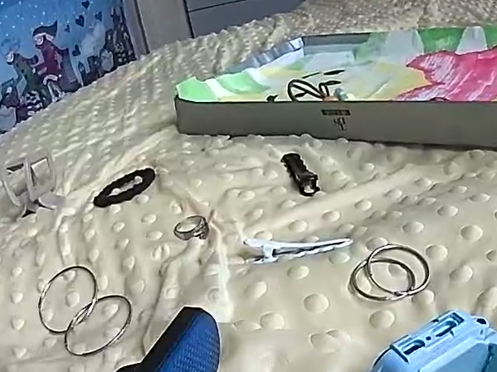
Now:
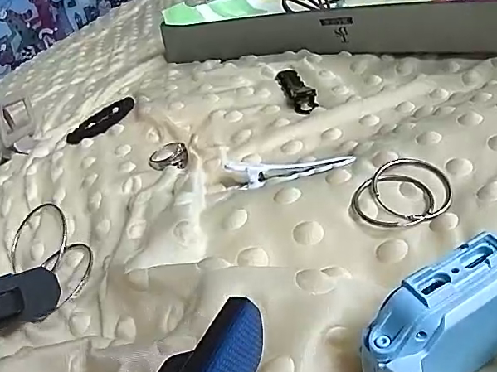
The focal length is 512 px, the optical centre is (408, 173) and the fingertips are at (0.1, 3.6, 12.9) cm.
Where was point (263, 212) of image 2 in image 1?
[279, 284]
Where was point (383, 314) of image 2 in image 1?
[376, 368]
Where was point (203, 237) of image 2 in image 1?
[230, 302]
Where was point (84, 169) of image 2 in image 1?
[115, 233]
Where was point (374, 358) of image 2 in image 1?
out of view
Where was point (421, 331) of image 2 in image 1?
out of view
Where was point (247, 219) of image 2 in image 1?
[266, 290]
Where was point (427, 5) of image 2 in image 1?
[415, 102]
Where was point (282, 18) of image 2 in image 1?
[288, 106]
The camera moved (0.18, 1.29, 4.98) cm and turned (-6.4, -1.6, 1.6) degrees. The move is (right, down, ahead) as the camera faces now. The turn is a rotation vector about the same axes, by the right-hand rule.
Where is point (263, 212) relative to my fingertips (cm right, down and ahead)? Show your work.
Same point in image 1: (279, 284)
Lens distortion: small
With the camera's turn undone = (279, 284) rotated by (6.4, 1.6, -1.6) degrees = (299, 228)
Shift in x = 299 - 263 = 36 px
Pixels from centre = 299 - 408 = -109 px
Depth = (focal length * move right - pixels from centre * move ahead) / shift = (512 * 0.18 - (-109) * 4.98) / 36 = (92.16 - (-542.82)) / 36 = 634.98 / 36 = 17.6 cm
Right of the camera: about -5.2 cm
Down from the camera: about 1.4 cm
From the fingertips = (right, down, depth) - fingertips = (-5.2, 1.4, 17.6) - (0.1, 3.6, 12.9) = (-5.3, -2.2, 4.7) cm
Would closing now pinch that exact spot? no
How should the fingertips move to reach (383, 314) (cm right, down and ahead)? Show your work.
Same point in image 1: (376, 368)
Lens distortion: too large to triangulate
Estimated depth: about 11.5 cm
Right of the camera = (x - centre x) * depth / focal length = (383 - 408) * 11.5 / 512 = -0.6 cm
Down from the camera = (y - centre y) * depth / focal length = (314 - 173) * 11.5 / 512 = 3.2 cm
From the fingertips = (right, down, depth) - fingertips = (-0.6, 3.2, 11.5) - (0.1, 3.6, 12.9) = (-0.7, -0.4, -1.4) cm
Would closing now pinch that exact spot? yes
